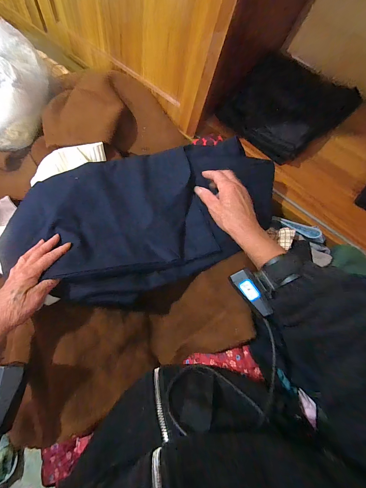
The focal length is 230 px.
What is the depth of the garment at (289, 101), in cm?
57.5
